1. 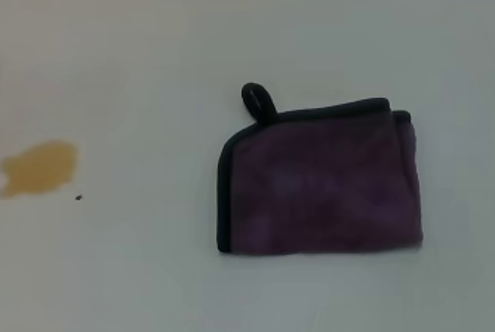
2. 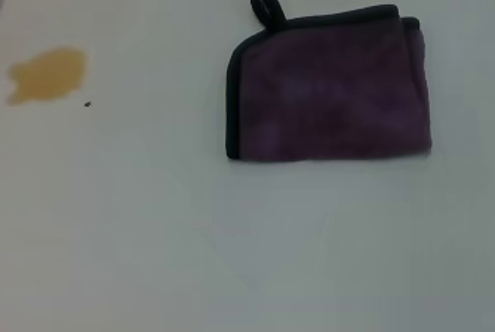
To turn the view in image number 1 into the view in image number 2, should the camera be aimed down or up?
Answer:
down
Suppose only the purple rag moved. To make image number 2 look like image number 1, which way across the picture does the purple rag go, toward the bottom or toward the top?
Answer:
toward the bottom
